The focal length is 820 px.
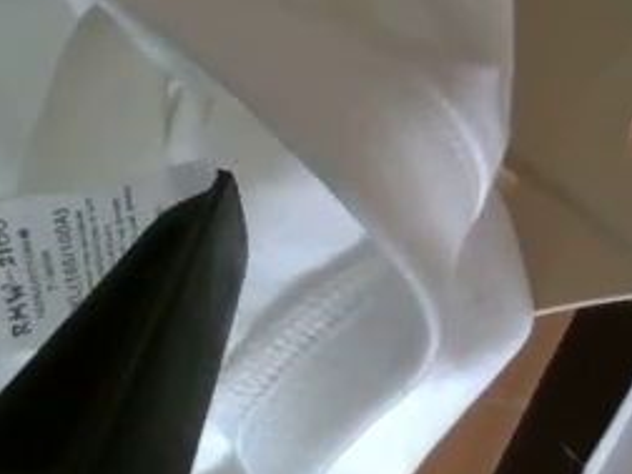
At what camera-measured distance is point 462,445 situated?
0.793m

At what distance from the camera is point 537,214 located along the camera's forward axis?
0.238m

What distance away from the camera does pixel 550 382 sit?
0.771 metres

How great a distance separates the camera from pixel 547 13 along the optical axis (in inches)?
11.00

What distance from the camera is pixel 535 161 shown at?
25.3 centimetres

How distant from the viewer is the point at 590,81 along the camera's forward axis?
25.8 cm

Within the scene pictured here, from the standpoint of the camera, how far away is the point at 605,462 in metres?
0.706

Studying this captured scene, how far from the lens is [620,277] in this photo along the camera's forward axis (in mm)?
214
